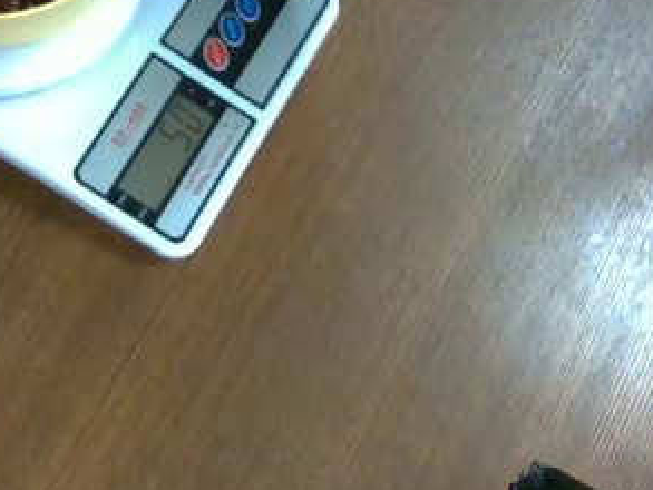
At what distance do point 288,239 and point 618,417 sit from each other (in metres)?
0.171

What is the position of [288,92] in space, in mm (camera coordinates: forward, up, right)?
(335, 70, -18)

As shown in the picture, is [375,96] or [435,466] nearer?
[435,466]

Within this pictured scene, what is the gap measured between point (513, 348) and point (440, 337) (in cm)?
3.5

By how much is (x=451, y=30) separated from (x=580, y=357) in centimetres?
17.0

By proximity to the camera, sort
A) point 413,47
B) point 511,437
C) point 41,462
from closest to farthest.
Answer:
1. point 41,462
2. point 511,437
3. point 413,47

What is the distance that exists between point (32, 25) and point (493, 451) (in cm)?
26.6

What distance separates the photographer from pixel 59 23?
0.266m

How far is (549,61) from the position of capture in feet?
1.285

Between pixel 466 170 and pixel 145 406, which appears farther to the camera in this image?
pixel 466 170

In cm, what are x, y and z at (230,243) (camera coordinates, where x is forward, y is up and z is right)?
(32.9, 0.0, -4.4)

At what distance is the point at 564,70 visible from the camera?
392 millimetres

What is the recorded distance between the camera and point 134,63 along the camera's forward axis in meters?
0.310

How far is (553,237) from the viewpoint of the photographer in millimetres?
371

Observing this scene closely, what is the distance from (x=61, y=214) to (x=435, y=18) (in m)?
0.211

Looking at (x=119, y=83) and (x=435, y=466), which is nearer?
(x=119, y=83)

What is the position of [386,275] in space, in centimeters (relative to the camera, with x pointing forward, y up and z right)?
(34.6, -1.4, 2.6)

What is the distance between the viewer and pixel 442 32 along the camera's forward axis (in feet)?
1.246

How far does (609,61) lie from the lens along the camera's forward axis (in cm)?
40.0

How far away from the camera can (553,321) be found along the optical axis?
1.189 feet

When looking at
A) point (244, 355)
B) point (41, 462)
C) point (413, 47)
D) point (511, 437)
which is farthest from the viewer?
point (413, 47)

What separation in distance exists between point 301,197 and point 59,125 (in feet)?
0.380

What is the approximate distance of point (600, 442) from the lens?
1.169 ft
